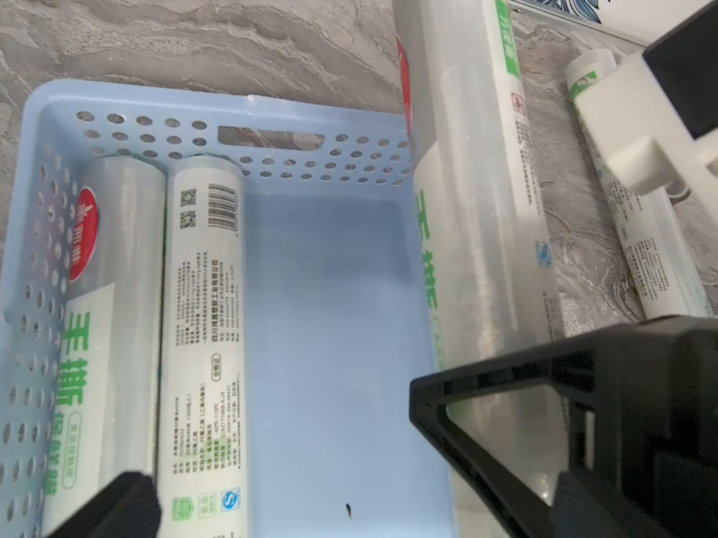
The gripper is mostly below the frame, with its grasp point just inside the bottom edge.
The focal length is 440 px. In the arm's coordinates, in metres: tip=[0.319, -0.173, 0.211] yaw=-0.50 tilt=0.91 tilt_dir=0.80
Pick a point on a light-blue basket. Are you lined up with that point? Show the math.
Light-blue basket: at (215, 107)
Going straight down, the gripper lands at: (253, 466)
Offset right in the image ≈ -0.045 m
Offset up in the image ≈ 0.176 m
Image right, in the arm's axes = (cos(yaw), sin(yaw)) = (cos(-0.50), sin(-0.50)) = (0.878, -0.479)
Image up, in the arm's axes = (-sin(yaw), cos(yaw)) = (0.479, 0.878)
Move = offset right × image right + offset up × image up = -0.045 × (0.878, -0.479) + 0.176 × (0.479, 0.878) = (0.045, 0.176) m
Target = tip + move = (0.319, -0.173) + (0.045, 0.176) = (0.364, 0.003) m
Distance to move = √(0.045² + 0.176²) = 0.182 m
Lined up (within 0.02 m)? 0.182 ≥ 0.02, so no
